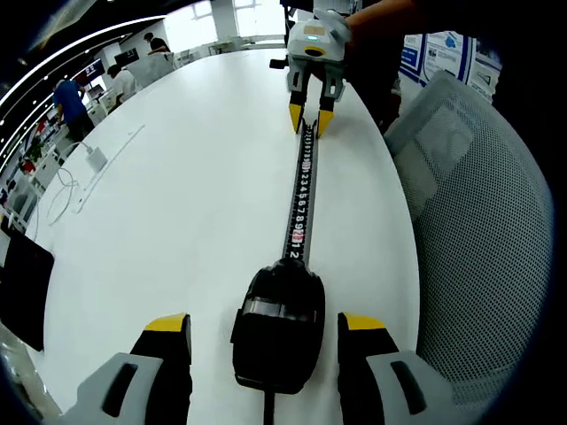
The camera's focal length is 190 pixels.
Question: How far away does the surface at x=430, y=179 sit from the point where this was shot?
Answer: 7.9 in

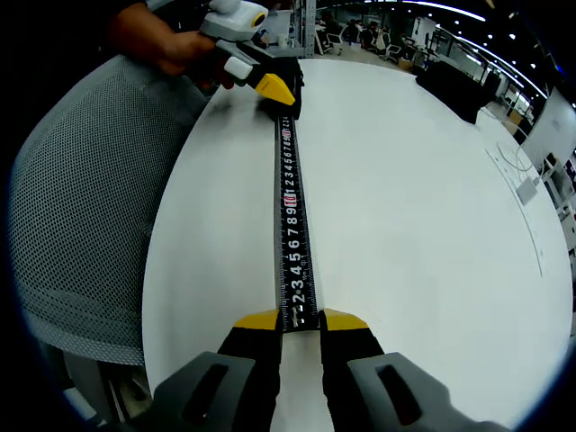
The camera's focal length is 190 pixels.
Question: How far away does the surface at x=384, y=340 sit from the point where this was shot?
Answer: 4.5 in

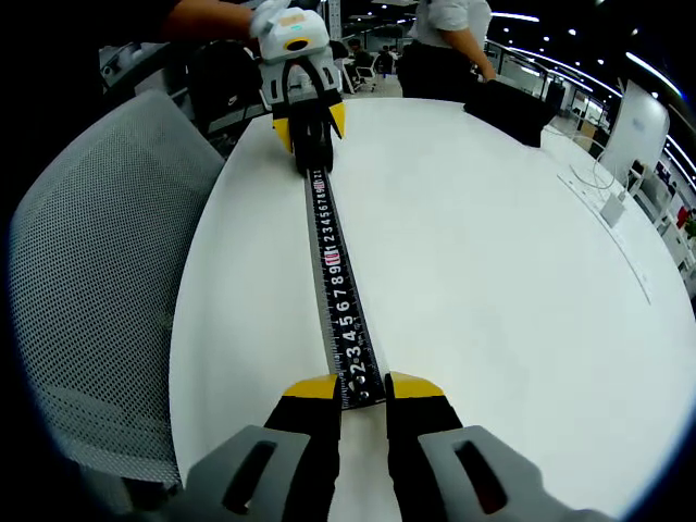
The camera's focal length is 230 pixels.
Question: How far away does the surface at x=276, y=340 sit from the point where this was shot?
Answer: 5.7 in

